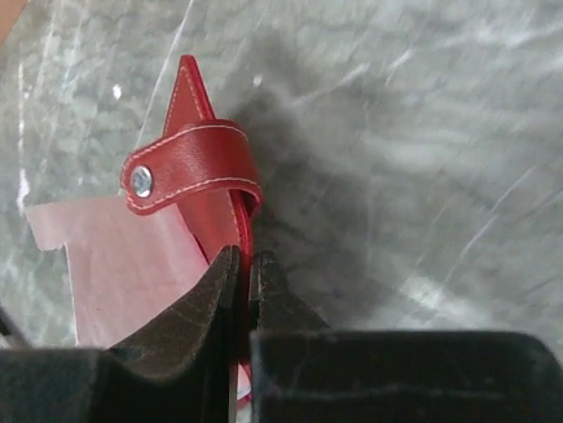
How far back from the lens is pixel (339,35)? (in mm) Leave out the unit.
159
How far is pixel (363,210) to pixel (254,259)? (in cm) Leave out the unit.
4.7
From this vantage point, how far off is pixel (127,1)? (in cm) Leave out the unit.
23.1
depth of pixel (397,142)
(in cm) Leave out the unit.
15.2
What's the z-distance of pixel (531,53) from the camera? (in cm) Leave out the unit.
12.4
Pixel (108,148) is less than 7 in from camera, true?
no
